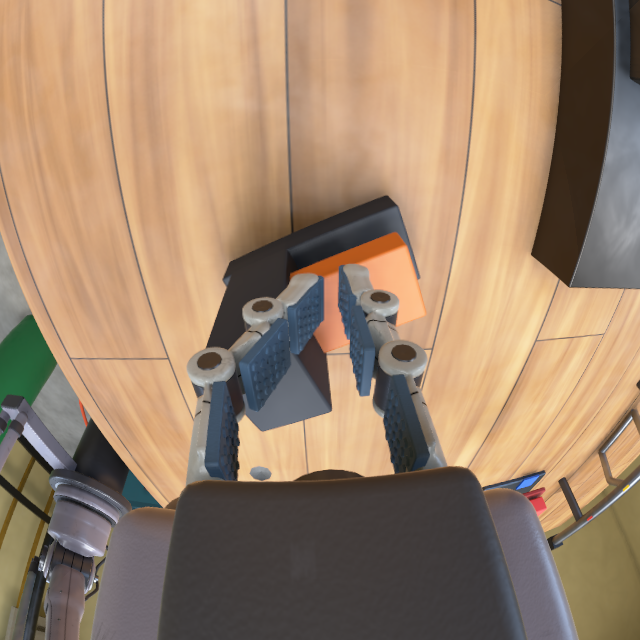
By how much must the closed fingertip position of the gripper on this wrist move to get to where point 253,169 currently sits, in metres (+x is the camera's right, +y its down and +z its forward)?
(-0.042, -0.098, 0.070)

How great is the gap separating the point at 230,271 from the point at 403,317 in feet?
0.40

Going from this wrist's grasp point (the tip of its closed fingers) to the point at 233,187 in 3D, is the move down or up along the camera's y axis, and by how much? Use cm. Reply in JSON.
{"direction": "up", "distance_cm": 8.8}

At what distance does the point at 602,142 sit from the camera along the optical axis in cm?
14.5

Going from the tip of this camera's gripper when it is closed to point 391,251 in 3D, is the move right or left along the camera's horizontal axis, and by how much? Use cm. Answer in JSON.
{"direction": "right", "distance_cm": 4.1}

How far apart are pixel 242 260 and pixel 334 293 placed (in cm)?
8.9

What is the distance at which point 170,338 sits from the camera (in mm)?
288

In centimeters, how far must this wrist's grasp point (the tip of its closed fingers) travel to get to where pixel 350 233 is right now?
9.0

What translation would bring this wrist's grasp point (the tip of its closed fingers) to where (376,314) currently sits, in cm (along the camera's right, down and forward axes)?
(2.4, 0.3, -2.3)

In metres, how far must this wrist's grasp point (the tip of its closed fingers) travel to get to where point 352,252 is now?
0.06

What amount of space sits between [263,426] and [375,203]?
6.34 inches

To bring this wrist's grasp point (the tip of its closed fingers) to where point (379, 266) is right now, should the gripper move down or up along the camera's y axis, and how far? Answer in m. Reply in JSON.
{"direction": "up", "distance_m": 0.023}

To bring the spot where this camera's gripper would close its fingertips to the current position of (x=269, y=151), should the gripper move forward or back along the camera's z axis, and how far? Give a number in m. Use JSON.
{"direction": "forward", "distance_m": 0.063}

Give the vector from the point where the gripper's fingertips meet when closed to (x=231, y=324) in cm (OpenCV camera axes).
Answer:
(-4.1, 0.7, 2.6)

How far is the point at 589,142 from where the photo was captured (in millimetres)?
157

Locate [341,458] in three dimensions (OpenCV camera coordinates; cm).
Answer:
(2.9, 18.5, 41.8)

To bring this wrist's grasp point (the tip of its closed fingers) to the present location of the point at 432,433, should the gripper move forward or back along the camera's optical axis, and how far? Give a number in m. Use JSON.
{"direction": "back", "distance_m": 0.065}

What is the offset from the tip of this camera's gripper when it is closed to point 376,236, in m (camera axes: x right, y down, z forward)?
(0.041, -0.050, 0.072)

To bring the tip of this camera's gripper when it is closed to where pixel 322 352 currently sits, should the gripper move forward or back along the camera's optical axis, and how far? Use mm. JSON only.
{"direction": "forward", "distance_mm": 61}

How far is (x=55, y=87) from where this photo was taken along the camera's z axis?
149 mm
